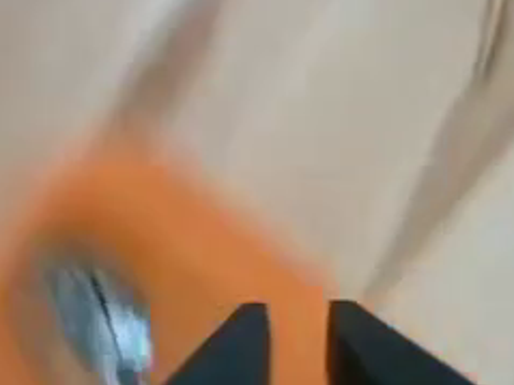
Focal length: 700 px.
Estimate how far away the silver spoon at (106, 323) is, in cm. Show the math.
Real span ≈ 2.4 cm
Edges: (71, 350), (140, 299)
Span in the image = √((140 − 71)² + (350 − 299)²) = 86 px
Distance from the camera = focal length × real span / span in the image = 700 × 2.4 / 86 = 19.5 cm
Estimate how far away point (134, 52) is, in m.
0.20
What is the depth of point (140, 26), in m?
0.20
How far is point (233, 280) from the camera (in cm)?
21.1
